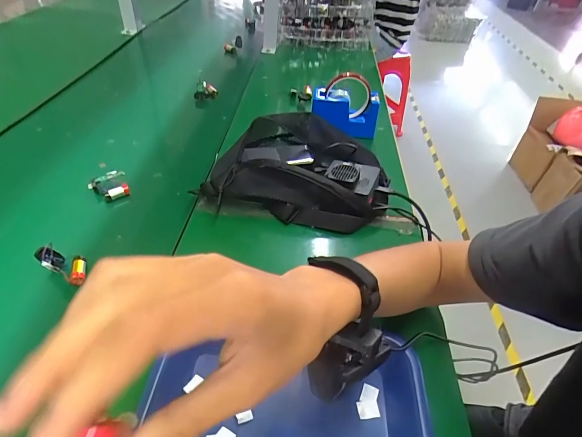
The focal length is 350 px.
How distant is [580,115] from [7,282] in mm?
2377

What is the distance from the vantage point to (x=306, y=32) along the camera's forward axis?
1.093 m

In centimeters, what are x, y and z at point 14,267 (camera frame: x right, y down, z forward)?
(-35.7, 6.3, 45.4)

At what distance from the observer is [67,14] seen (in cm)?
107.3

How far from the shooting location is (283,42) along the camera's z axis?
111.0 centimetres

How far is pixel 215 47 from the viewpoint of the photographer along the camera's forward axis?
112.7cm

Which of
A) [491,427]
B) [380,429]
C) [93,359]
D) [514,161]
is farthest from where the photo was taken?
[514,161]

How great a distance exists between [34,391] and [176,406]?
5.4cm

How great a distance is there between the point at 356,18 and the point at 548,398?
3.653ft

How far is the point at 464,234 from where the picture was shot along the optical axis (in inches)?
63.72

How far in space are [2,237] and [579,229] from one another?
64.8cm

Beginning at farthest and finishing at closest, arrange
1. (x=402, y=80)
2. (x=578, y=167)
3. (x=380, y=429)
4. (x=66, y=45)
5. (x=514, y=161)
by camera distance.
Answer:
1. (x=402, y=80)
2. (x=514, y=161)
3. (x=578, y=167)
4. (x=66, y=45)
5. (x=380, y=429)

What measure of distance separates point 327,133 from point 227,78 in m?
0.656

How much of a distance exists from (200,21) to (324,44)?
414mm

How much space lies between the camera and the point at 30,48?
1.066 m

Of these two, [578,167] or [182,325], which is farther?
[578,167]

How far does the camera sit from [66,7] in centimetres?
108.0

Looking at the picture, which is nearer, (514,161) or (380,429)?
(380,429)

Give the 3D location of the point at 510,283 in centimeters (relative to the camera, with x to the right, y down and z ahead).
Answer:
(17.9, 5.3, 28.7)

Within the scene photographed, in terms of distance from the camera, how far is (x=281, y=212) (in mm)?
526

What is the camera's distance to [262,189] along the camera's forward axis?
0.534 m

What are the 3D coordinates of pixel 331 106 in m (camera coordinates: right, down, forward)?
(0.080, -0.221, 0.694)
